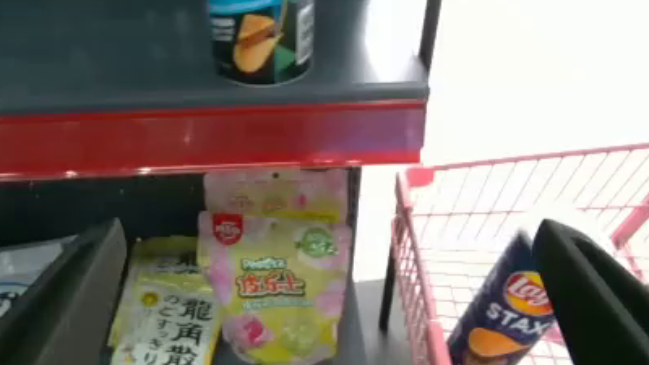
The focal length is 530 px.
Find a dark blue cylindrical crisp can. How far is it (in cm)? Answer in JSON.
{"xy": [507, 315], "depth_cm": 44.5}
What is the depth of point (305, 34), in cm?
32.8
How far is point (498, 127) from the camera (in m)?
2.029
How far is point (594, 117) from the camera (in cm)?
206.6
